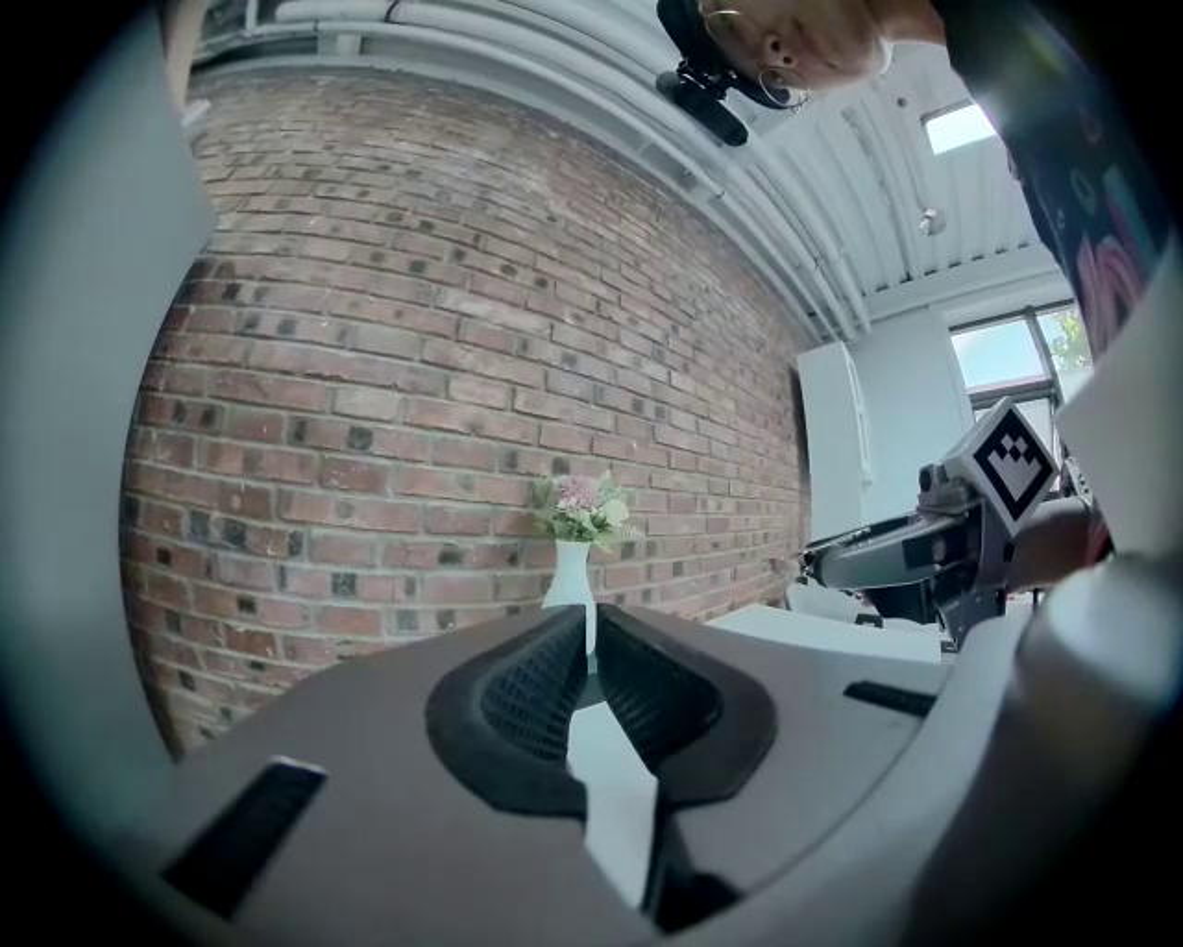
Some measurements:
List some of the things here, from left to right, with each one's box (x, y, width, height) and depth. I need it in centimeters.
- pink flower bouquet: [534, 474, 109, 72]; 41.1 cm
- white vase: [543, 540, 52, 115]; 44.6 cm
- white cabinet: [799, 342, 75, 198]; 111.5 cm

